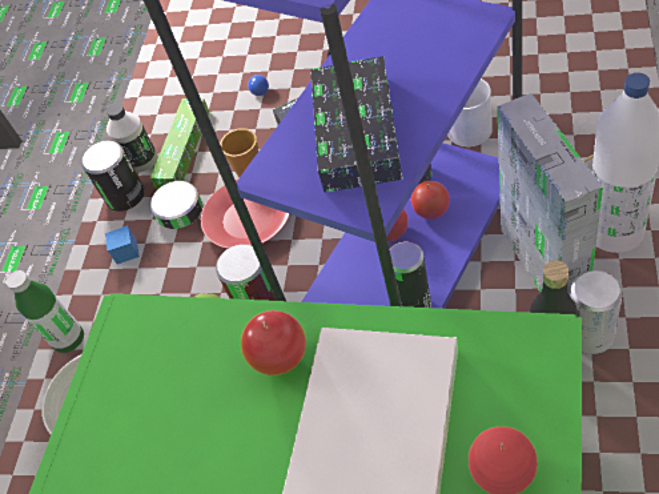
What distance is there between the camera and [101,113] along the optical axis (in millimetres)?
2830

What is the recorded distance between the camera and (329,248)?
137.0 cm

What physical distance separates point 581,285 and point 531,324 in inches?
11.40

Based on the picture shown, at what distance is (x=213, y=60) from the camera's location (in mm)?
1709

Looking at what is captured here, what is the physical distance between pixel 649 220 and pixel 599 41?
42.3 cm

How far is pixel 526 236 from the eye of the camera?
3.952 ft

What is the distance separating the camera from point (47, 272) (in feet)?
8.060

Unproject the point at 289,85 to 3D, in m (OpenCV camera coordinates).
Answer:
(-0.077, -0.311, 1.623)

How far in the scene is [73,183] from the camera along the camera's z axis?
2.657 meters

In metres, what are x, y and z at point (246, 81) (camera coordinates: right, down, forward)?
(-0.162, -0.324, 1.652)

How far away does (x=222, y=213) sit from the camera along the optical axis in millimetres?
1451

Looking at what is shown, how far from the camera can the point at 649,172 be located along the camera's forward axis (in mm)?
1124

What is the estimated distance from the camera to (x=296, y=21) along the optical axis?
1.735 metres

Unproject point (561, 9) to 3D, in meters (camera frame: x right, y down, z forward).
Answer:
(0.449, -0.459, 1.609)
